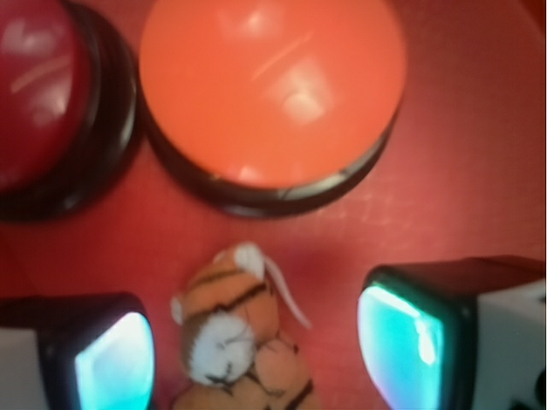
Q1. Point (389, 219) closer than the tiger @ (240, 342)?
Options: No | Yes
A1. No

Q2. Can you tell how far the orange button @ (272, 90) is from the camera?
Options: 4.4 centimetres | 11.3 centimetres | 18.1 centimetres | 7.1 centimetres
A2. 7.1 centimetres

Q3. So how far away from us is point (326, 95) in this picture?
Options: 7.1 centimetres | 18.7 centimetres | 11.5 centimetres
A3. 7.1 centimetres

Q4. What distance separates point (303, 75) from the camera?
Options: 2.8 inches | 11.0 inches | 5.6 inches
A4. 2.8 inches

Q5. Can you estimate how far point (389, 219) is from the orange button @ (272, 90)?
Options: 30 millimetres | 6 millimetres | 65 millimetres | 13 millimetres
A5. 65 millimetres

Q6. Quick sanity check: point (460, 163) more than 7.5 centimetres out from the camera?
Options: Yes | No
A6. Yes

